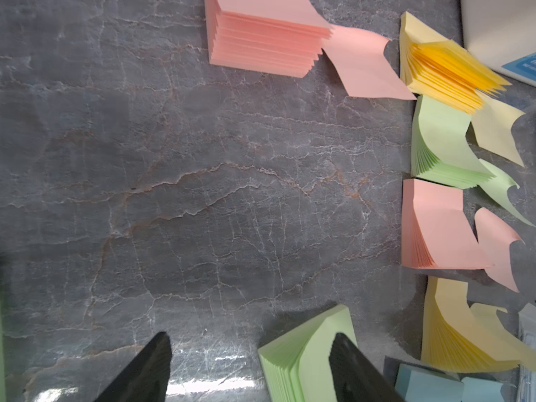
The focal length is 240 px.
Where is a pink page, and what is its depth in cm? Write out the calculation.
Pixel: (496, 234)
Edge pixels: (495, 214), (510, 289)
Span in the image = sqrt((510 - 495)**2 + (289 - 214)**2) = 76 px
Actual span ~ 8.4 cm
Distance from the camera = focal length * actual span / span in the image = 240 * 8.4 / 76 = 26.5 cm
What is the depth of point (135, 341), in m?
0.14
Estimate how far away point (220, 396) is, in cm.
15.3
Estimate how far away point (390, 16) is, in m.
0.23
